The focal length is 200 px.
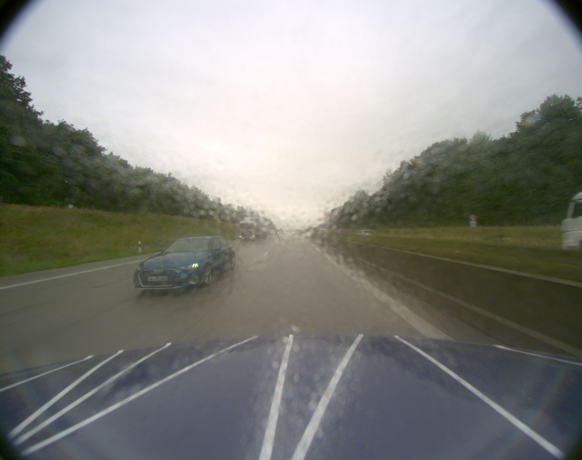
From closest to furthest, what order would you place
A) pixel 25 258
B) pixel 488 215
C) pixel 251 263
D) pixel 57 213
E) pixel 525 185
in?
1. pixel 251 263
2. pixel 25 258
3. pixel 57 213
4. pixel 525 185
5. pixel 488 215

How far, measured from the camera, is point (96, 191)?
36.9m

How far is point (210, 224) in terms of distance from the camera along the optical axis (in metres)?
55.0

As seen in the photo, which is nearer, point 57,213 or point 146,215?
point 57,213

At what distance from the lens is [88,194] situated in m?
36.0

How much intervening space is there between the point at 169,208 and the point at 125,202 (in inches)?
825

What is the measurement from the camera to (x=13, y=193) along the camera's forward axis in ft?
73.5

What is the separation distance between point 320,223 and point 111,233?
23.2 m

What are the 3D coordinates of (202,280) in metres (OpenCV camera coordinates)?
(-2.42, 1.29, 5.52)

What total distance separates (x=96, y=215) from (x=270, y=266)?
25.9m

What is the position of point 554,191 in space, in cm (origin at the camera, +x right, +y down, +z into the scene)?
(4030, -624, 3134)

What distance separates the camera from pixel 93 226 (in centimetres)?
2109

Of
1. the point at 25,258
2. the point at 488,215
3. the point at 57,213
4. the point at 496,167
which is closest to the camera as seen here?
the point at 25,258

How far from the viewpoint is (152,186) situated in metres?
54.8

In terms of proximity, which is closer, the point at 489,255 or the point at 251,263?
the point at 489,255

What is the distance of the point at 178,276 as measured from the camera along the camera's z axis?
529 cm

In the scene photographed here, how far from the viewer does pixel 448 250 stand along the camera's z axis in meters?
6.44

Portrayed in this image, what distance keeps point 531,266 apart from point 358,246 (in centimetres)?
496

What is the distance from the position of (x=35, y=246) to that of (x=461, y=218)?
67871 millimetres

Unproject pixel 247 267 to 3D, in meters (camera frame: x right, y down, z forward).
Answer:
(-2.05, 1.63, 9.45)

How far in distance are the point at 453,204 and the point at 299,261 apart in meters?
51.2

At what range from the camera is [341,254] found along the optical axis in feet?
37.5

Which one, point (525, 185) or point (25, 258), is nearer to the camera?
point (25, 258)
